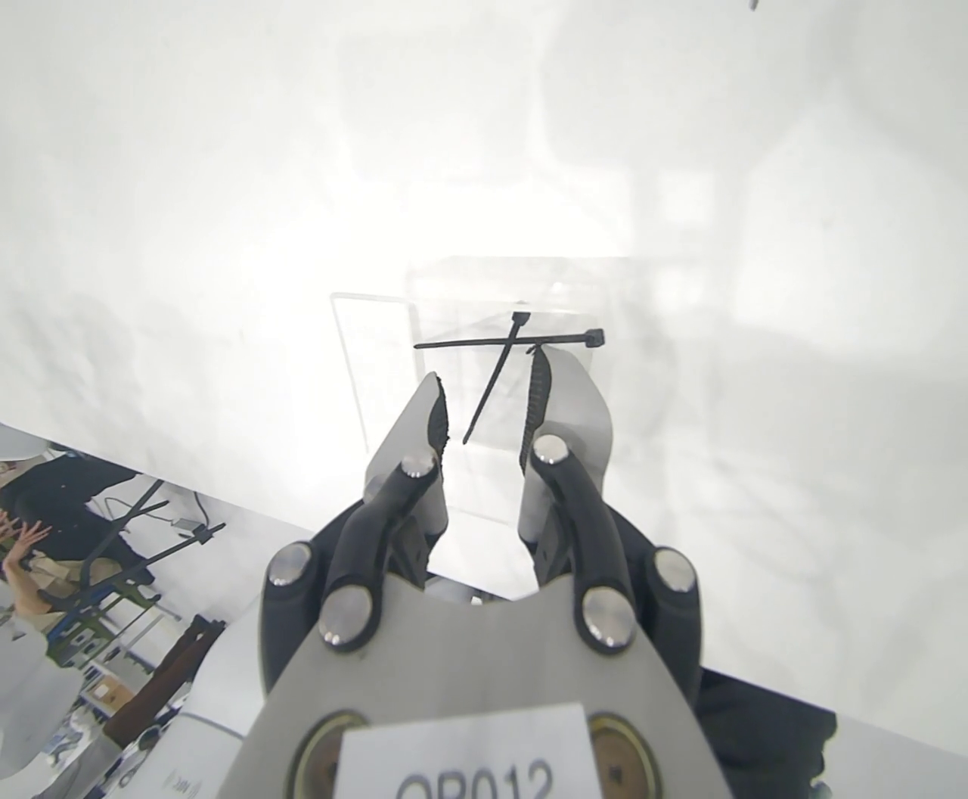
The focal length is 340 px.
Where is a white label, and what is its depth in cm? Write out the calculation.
Pixel: (535, 753)
Opposite edges: (340, 751), (591, 751)
Size in the image = 591 − 340 = 251 px
Physical size ≈ 3.2 cm
Depth = focal length × physical size / size in the image = 340 × 3.2 / 251 = 4.3 cm
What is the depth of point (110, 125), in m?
0.169
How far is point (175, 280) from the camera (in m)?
0.205
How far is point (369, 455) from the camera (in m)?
0.216
